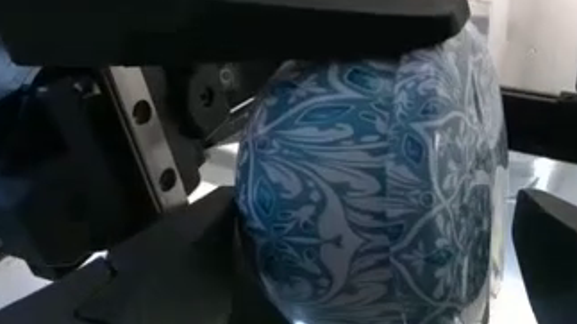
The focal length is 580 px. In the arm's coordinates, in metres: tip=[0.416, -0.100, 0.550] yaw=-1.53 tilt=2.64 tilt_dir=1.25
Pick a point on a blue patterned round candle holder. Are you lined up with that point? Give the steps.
Blue patterned round candle holder: pixel (372, 178)
Where the gripper would land if lowered vertically: (324, 289)
Offset right in the image ≈ 0.004 m
Offset up in the image ≈ -0.018 m, after correcting for the viewing angle (in raw pixels, the point is above the landing spot)
Image right, in the arm's axes = (cos(yaw), sin(yaw)) = (cos(-1.53), sin(-1.53)) = (0.041, -0.999)
Image up, in the arm's axes = (-sin(yaw), cos(yaw)) = (0.999, 0.041)
Move = offset right * image right + offset up * image up = 0.004 * (0.041, -0.999) + (-0.018) * (0.999, 0.041) = (-0.018, -0.005) m
New position = tip + move = (0.416, -0.100) + (-0.018, -0.005) = (0.398, -0.105) m
Distance to move = sqrt((-0.018)^2 + (-0.005)^2) = 0.019 m
Lined up (within 0.02 m)? 0.019 < 0.02, so yes
